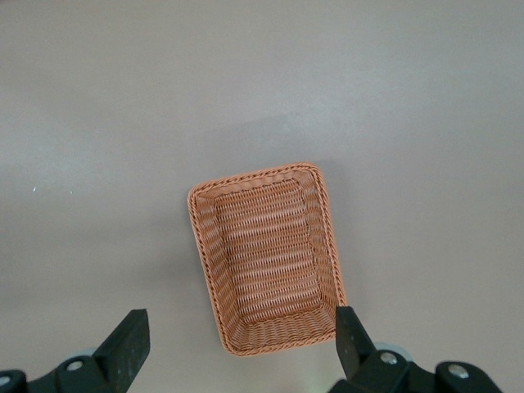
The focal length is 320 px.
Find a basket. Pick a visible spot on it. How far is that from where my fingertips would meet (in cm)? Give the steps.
Where the fingertips would meet: pixel (243, 313), depth ≈ 16.4 cm
Basket: pixel (260, 223), depth ≈ 62.2 cm
Forward = object depth - fingertip depth = 62.2 - 16.4 = 45.8 cm
Right of the fingertips ≈ 0.4 cm
Down from the fingertips ≈ -1.0 cm
Total distance = sqrt(forward^2 + right^2 + down^2) = sqrt(45.8^2 + 0.4^2 + (-1.0)^2) = 45.8 cm
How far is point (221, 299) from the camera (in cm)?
60.0
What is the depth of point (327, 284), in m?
0.610
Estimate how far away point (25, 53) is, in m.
0.589
